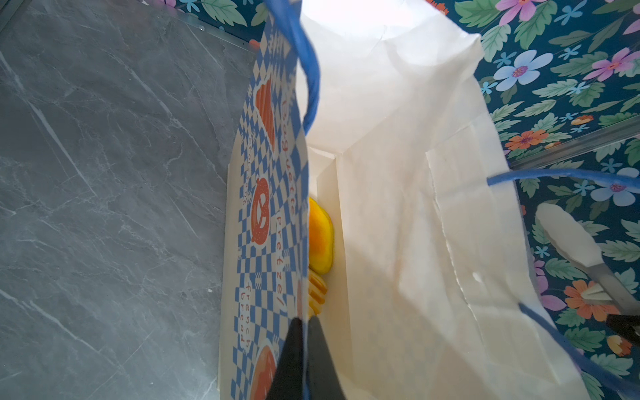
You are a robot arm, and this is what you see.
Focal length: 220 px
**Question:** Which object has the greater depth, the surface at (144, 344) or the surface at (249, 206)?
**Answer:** The surface at (144, 344)

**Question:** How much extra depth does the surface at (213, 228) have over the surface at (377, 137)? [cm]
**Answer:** 5.3cm

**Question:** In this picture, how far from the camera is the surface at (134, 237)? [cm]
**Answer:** 27.5cm

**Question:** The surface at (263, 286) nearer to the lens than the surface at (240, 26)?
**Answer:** Yes

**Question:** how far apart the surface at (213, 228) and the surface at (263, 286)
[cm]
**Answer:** 21.8cm

